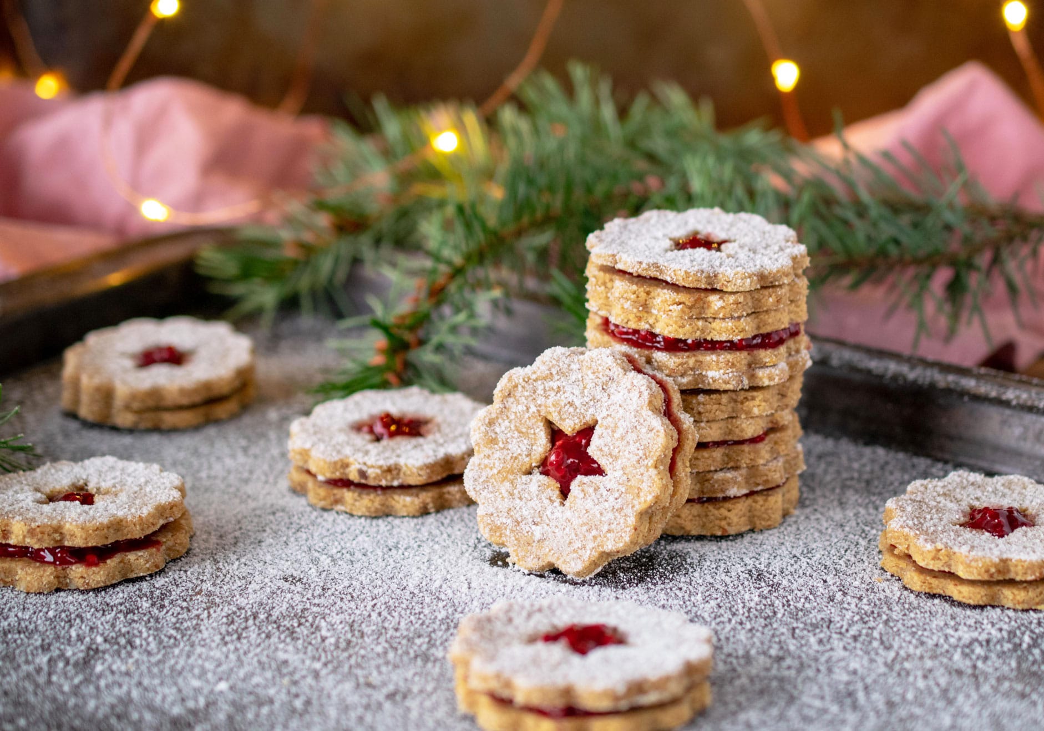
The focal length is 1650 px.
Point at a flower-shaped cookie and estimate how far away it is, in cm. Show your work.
Position in the image: (383, 451)
Endpoints: (293, 462), (469, 443)
Span in pixels = sqrt((469 - 293)^2 + (462 - 443)^2) = 177 px
Real span ≈ 5.2 cm
Distance from the camera = focal length * real span / span in pixels = 1650 * 5.2 / 177 = 48.5 cm
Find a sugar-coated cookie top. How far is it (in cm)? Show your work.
Position in the image: (563, 665)
Endpoints: (454, 642), (711, 646)
Span in pixels = sqrt((711 - 454)^2 + (646 - 642)^2) = 257 px
Real span ≈ 6.1 cm
Distance from the camera = focal length * real span / span in pixels = 1650 * 6.1 / 257 = 39.2 cm
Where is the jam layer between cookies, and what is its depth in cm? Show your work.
Position in the image: (702, 343)
Endpoints: (603, 328), (796, 336)
Span in pixels = sqrt((796 - 603)^2 + (336 - 328)^2) = 193 px
Real span ≈ 5.3 cm
Distance from the camera = focal length * real span / span in pixels = 1650 * 5.3 / 193 = 45.3 cm
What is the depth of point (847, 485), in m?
0.505
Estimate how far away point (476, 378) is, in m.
0.591
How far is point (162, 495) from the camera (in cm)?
45.9
